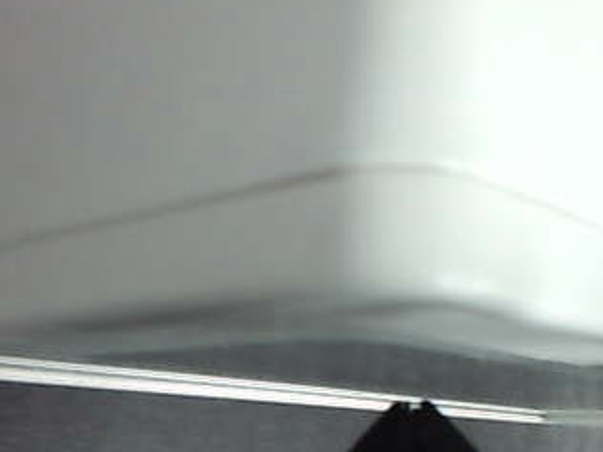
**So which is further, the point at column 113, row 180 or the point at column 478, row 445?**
The point at column 478, row 445.

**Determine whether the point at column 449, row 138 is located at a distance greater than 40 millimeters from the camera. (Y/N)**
Y.

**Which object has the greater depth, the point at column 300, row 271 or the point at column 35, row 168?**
The point at column 35, row 168.

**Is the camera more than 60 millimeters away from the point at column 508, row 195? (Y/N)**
Y.

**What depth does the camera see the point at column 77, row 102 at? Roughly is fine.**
127 millimeters.

